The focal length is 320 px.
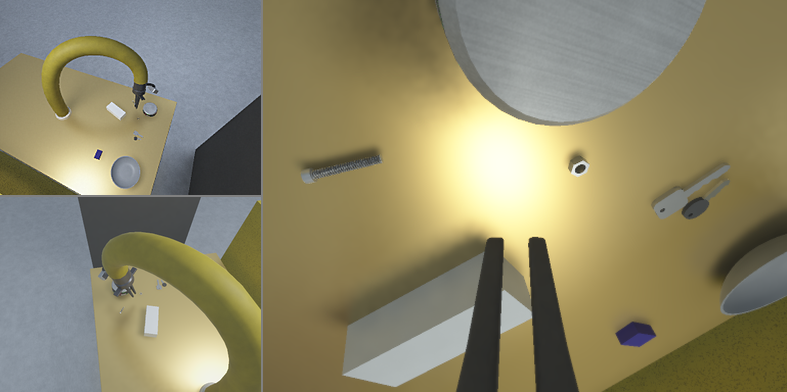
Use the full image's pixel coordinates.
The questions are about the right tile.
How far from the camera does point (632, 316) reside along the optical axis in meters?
0.36

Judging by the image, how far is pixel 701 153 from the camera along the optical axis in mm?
204

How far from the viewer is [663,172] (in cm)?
20.6

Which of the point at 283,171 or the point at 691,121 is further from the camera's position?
the point at 691,121

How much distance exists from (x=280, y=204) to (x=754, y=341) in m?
0.62

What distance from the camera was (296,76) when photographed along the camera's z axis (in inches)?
4.50

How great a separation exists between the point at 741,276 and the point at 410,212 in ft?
0.98

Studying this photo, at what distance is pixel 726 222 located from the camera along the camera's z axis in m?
0.27

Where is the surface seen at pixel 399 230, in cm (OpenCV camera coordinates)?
(-6.8, 1.9, 17.6)

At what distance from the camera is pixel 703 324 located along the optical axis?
45.8cm

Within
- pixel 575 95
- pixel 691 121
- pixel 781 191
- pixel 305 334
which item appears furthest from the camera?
pixel 781 191

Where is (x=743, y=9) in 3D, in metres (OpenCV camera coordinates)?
(0.098, -0.084, 0.145)

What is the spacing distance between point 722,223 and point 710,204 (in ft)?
0.13

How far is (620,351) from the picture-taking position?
0.43 metres

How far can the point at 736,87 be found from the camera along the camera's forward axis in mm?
175

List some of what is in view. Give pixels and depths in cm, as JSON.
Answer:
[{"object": "nut", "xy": [581, 168], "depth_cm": 18.1}, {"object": "bowl", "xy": [759, 283], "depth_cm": 37.4}, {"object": "block", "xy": [428, 324], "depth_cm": 19.4}, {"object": "key", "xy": [679, 195], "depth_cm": 22.2}, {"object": "bolt", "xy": [338, 168], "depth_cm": 13.7}]

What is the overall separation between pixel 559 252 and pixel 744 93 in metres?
0.15

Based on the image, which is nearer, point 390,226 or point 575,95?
point 575,95
